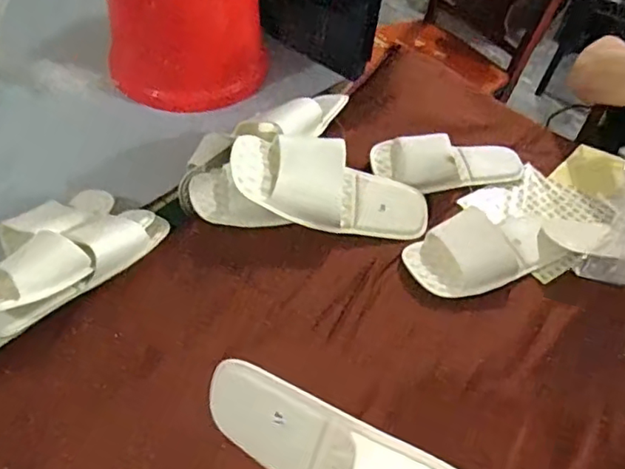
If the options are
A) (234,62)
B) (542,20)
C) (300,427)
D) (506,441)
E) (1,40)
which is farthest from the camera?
(542,20)

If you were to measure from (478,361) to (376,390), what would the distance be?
0.126 metres

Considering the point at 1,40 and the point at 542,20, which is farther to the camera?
the point at 542,20

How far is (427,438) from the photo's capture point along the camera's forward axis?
601 mm

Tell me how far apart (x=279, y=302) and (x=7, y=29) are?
0.956m

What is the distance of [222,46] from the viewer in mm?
1029

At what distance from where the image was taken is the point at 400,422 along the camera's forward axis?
1.994ft

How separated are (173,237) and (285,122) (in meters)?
0.225

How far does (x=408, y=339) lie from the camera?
0.673 m

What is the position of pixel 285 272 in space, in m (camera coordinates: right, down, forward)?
(-0.033, 0.046, 0.712)

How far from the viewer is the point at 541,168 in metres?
0.879

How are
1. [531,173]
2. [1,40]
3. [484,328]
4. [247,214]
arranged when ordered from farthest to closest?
[1,40] > [531,173] > [247,214] > [484,328]

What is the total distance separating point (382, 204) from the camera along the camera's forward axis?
783mm

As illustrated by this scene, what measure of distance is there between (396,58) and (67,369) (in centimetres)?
73.4

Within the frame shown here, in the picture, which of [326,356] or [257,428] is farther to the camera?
[326,356]

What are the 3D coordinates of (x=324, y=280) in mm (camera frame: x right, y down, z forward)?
(15, 56, 711)

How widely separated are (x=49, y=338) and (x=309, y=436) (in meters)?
0.380

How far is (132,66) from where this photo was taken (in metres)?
1.053

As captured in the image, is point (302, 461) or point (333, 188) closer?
point (302, 461)

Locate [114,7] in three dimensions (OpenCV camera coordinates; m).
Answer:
(-0.334, -0.384, 0.997)

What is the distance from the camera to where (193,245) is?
0.729 meters

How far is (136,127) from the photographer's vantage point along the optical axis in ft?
3.382

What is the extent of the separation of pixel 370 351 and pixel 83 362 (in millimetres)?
306
